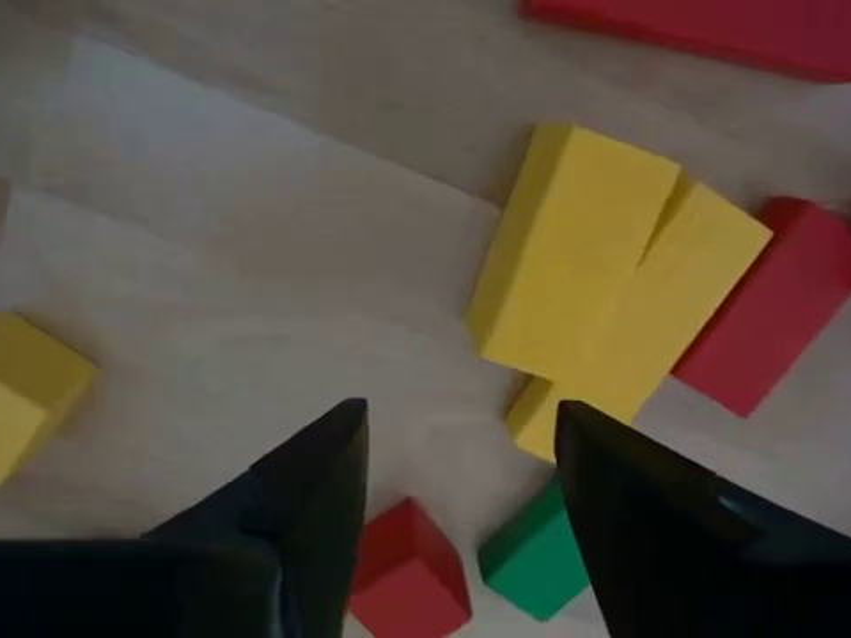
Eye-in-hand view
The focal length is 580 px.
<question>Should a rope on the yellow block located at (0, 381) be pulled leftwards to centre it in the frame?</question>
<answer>no</answer>
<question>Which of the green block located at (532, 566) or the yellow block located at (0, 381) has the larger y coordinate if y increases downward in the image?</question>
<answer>the green block</answer>
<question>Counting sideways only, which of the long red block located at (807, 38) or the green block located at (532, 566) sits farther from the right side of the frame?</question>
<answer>the green block</answer>
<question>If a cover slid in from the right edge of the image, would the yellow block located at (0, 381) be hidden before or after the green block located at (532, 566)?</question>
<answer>after</answer>
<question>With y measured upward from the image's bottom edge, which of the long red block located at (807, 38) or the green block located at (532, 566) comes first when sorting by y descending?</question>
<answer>the long red block</answer>
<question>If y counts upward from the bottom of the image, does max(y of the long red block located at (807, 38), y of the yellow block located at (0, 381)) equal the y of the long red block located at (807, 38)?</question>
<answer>yes</answer>
